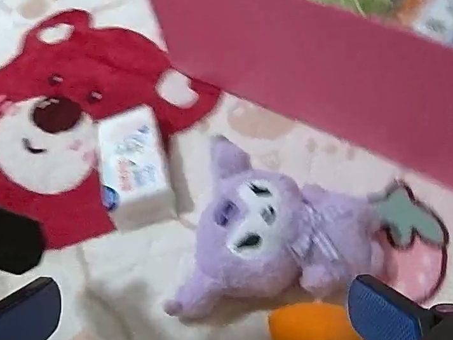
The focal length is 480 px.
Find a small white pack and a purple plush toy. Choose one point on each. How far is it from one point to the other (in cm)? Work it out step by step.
Small white pack: pixel (138, 196), depth ~ 29.4 cm
Purple plush toy: pixel (265, 233), depth ~ 24.4 cm
Gap in the image plane ~ 7.4 cm
Depth gap = 29.4 - 24.4 = 5.0 cm
Distance = sqrt(gap in the image plane**2 + depth gap**2) = sqrt(7.4**2 + 5.0**2) = 8.9 cm
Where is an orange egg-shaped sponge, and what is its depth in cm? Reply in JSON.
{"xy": [315, 339], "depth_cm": 21.3}
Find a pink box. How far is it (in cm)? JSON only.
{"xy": [449, 115], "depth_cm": 23.2}
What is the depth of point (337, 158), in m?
0.305
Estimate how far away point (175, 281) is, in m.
0.272
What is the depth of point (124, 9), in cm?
44.1
